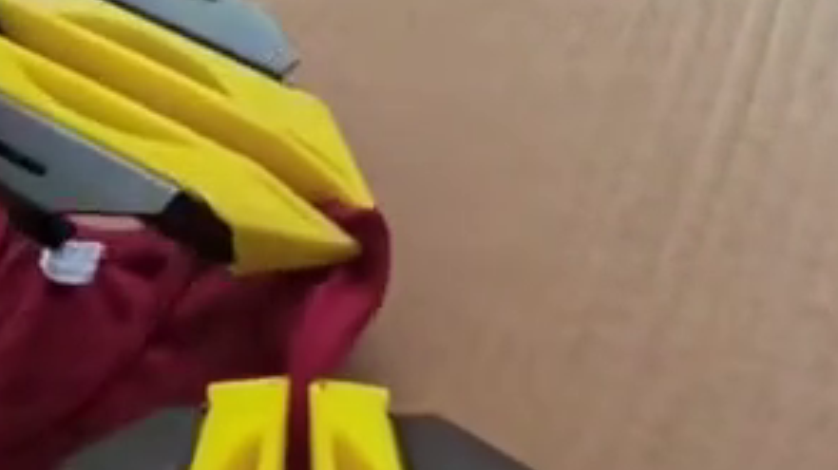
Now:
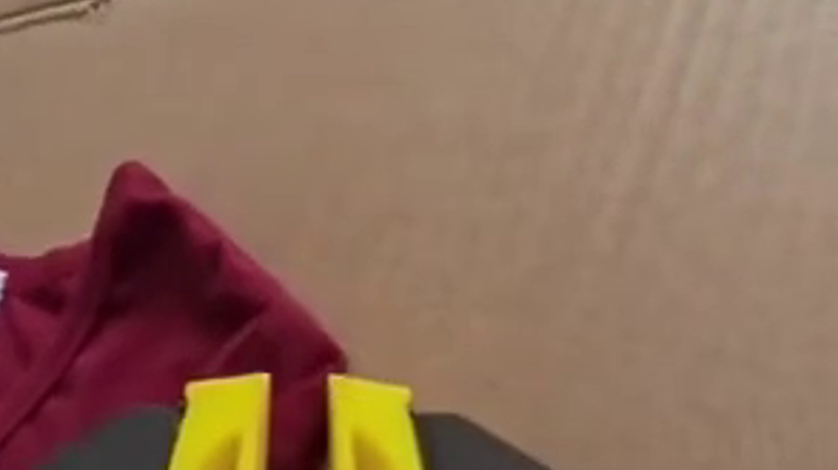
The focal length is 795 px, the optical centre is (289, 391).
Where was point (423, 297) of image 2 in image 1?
[531, 233]
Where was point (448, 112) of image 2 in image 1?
[550, 73]
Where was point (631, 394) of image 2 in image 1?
[739, 303]
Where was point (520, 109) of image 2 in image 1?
[619, 67]
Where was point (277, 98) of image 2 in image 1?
[381, 73]
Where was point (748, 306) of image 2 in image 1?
out of view
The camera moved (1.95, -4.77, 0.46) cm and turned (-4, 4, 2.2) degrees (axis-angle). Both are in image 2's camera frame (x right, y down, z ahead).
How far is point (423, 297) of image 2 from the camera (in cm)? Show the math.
Match in image 1: (531, 233)
Lens distortion: too large to triangulate
Estimated depth ≈ 28.1 cm
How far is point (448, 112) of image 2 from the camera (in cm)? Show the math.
Match in image 1: (550, 73)
Lens distortion: too large to triangulate
Estimated depth ≈ 30.3 cm
